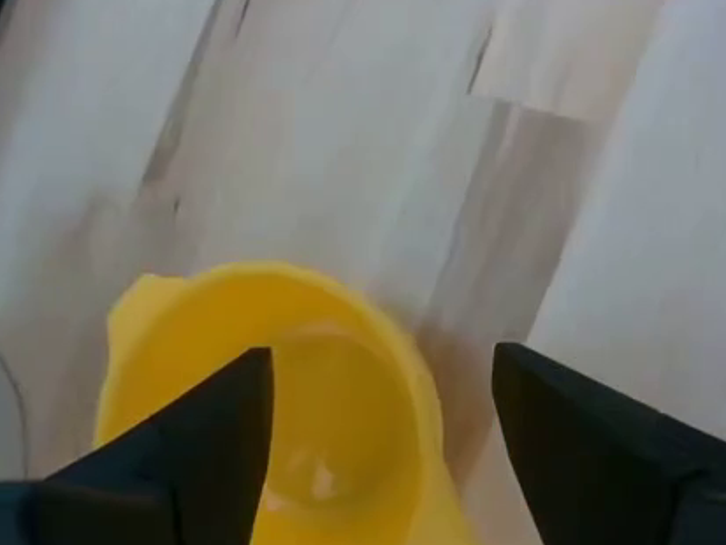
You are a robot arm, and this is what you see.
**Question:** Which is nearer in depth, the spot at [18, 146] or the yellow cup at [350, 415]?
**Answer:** Going with the yellow cup at [350, 415].

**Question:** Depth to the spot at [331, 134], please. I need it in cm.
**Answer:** It's roughly 16.8 centimetres from the lens.

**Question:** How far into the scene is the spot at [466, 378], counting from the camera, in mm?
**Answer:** I'd say 149 millimetres.

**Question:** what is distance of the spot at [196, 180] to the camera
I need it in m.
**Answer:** Roughly 0.179 metres.

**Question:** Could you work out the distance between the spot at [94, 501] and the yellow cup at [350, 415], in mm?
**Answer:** It comes to 118 millimetres.

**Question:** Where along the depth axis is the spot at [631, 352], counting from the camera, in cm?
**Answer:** It's roughly 14.0 centimetres from the lens.

